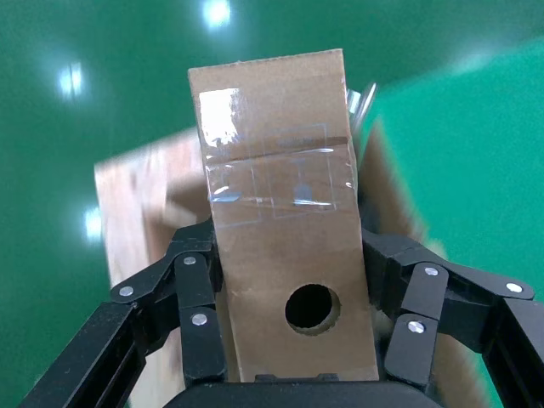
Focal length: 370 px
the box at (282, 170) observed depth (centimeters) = 13.8
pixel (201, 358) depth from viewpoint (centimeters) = 8.5
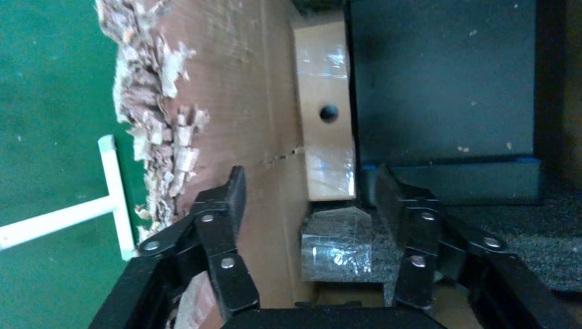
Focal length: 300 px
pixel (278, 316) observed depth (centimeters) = 7.2
